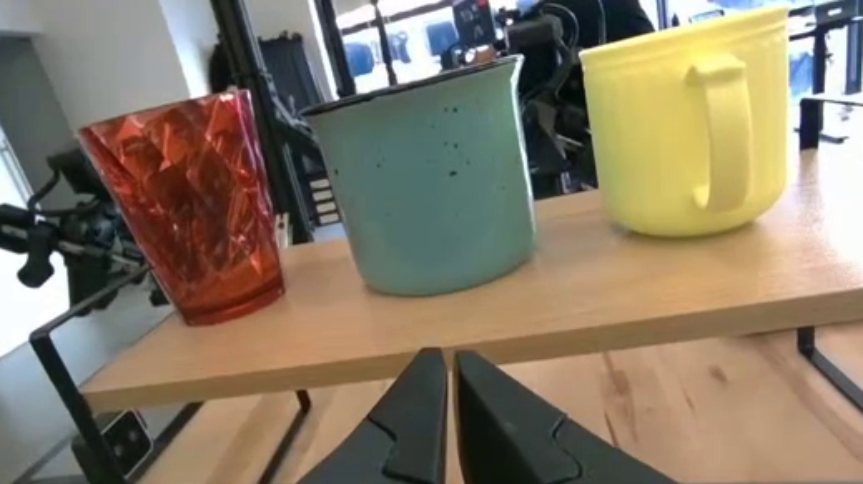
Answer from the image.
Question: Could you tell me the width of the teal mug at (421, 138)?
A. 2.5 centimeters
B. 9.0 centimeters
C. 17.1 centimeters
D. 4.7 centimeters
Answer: B

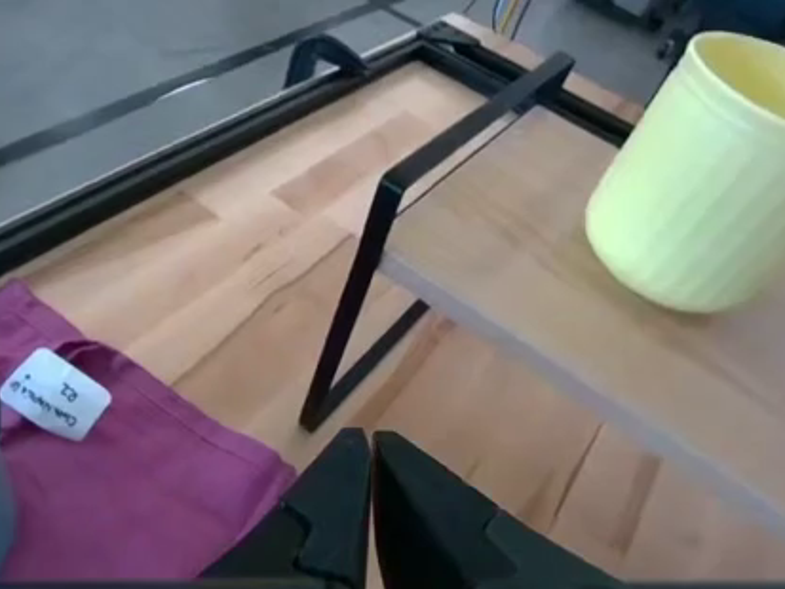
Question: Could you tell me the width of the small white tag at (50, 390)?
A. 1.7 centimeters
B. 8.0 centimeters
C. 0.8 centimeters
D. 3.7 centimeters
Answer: D

